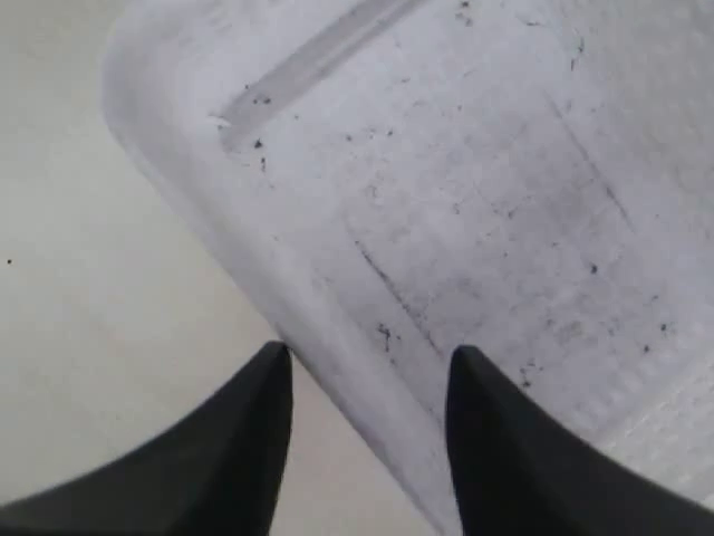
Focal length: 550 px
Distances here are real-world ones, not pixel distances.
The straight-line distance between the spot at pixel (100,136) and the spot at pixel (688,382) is twenty-five centimetres.
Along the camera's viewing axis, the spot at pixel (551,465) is seven centimetres out.
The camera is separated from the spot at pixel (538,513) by six centimetres.
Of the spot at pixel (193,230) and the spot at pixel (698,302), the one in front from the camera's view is the spot at pixel (193,230).
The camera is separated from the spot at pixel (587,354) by twenty-three centimetres.
